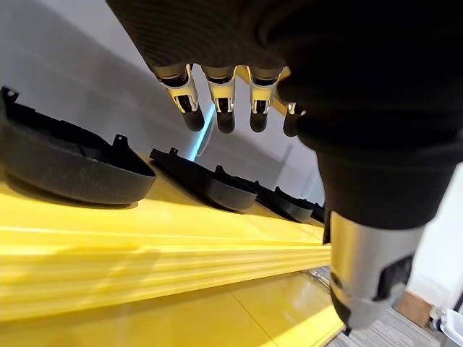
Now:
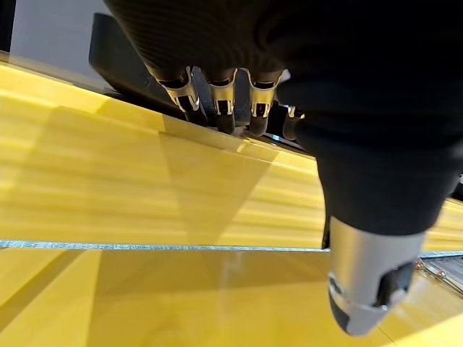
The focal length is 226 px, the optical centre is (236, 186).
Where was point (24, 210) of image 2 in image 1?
out of view
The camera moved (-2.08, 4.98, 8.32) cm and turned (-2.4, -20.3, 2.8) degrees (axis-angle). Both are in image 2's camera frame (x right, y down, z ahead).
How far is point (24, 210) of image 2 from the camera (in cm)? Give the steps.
Match in image 1: out of view, so can't triangulate
Depth ≈ 7.2 cm
